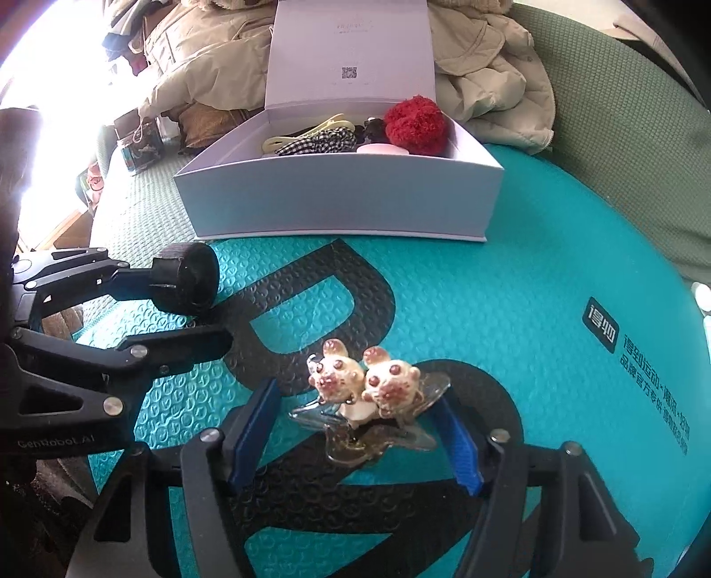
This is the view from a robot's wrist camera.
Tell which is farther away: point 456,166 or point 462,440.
point 456,166
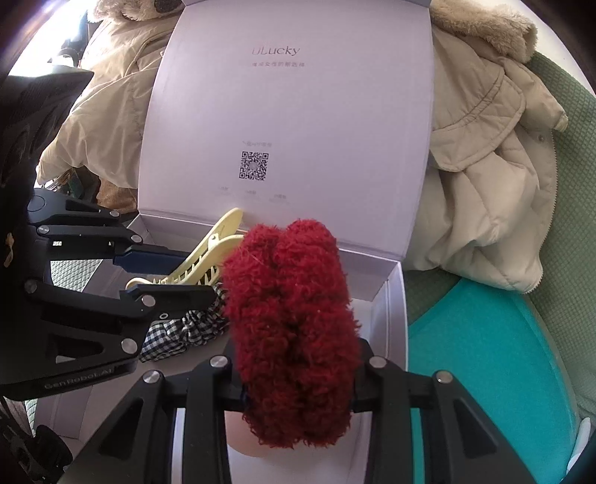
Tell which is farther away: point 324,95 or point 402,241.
point 402,241
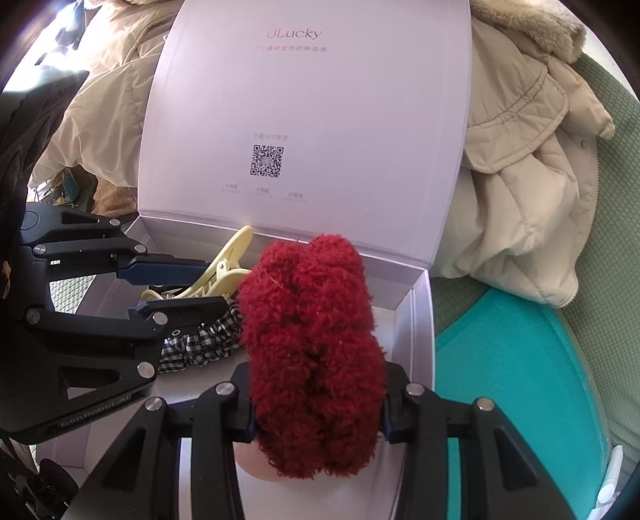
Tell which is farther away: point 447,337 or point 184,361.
point 447,337
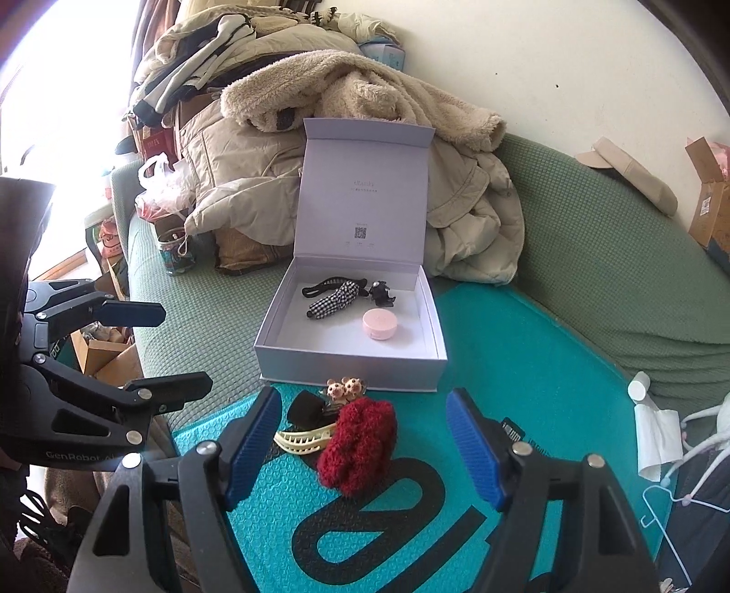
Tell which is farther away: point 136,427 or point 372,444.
point 372,444
